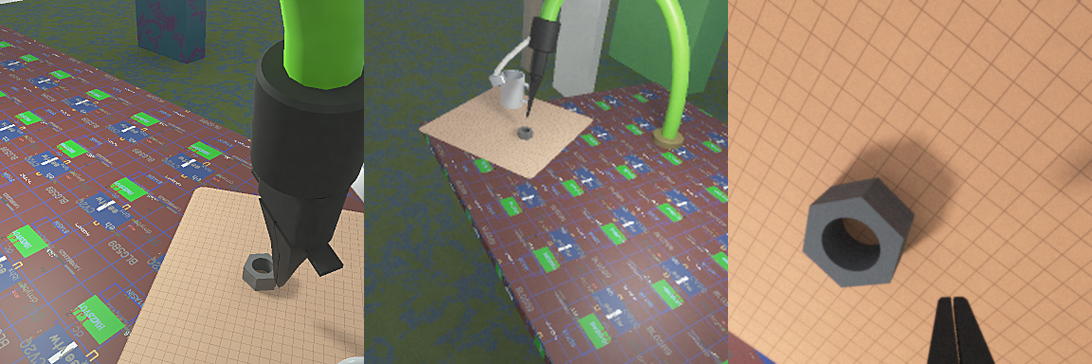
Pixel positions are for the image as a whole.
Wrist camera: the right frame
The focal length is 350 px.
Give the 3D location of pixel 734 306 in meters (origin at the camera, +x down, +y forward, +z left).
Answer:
(0.069, 0.197, 0.098)

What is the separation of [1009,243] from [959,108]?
0.196 ft

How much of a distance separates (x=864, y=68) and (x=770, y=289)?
0.126 m

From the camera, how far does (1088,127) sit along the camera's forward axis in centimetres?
12.2

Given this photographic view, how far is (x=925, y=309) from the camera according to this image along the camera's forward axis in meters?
0.168

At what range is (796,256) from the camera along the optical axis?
173mm

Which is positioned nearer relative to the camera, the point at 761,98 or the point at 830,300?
the point at 761,98

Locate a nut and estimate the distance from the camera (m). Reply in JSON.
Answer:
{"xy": [849, 251], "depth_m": 0.153}

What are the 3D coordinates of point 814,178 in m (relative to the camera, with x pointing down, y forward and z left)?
(-0.002, 0.154, 0.042)

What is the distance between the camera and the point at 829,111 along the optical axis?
0.141 meters

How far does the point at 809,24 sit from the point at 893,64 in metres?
0.035

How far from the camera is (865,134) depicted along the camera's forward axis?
0.141 metres

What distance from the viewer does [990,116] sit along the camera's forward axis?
128 millimetres

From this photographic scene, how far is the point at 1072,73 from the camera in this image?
0.382ft

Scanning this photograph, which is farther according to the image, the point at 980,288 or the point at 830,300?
the point at 830,300

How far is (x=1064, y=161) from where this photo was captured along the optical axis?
0.420ft

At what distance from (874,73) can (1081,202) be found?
92 mm
